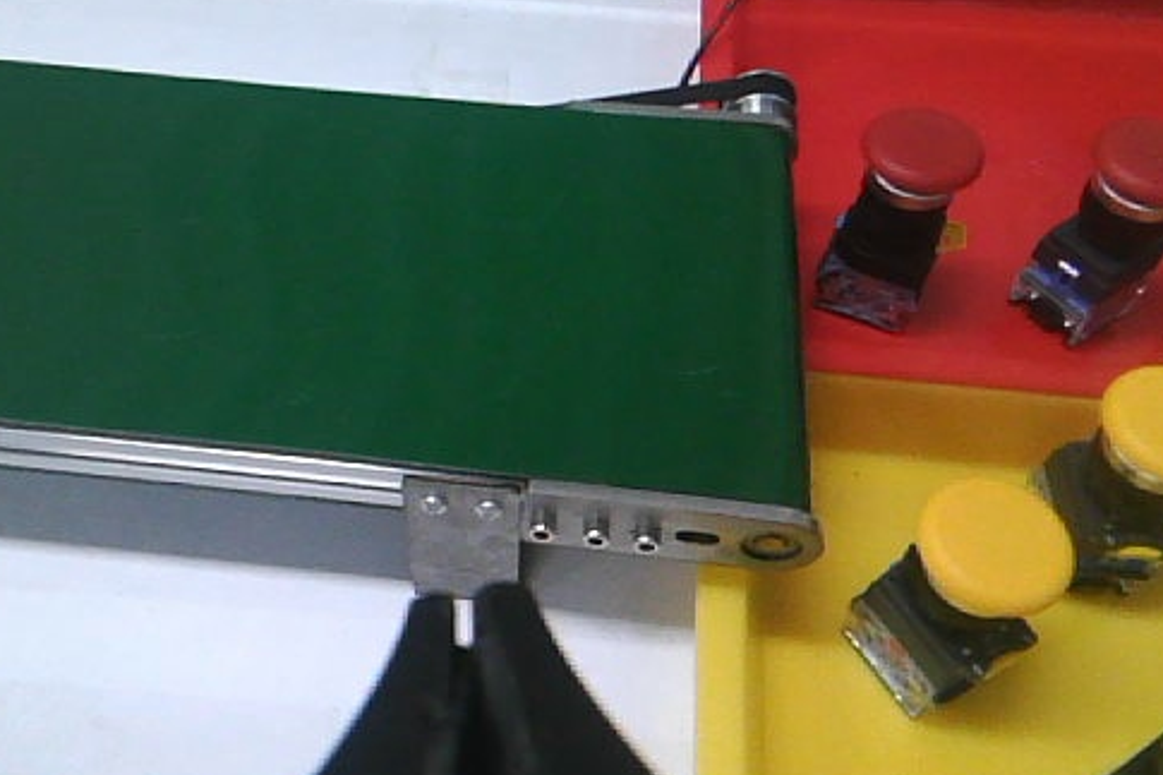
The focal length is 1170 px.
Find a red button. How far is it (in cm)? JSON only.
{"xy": [924, 149], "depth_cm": 37.7}
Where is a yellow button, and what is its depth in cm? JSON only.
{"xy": [998, 555], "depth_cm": 29.3}
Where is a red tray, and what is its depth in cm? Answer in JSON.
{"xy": [1046, 34], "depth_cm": 52.3}
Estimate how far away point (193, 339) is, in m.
0.348
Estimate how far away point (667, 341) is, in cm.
34.4
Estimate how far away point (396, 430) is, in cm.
32.8
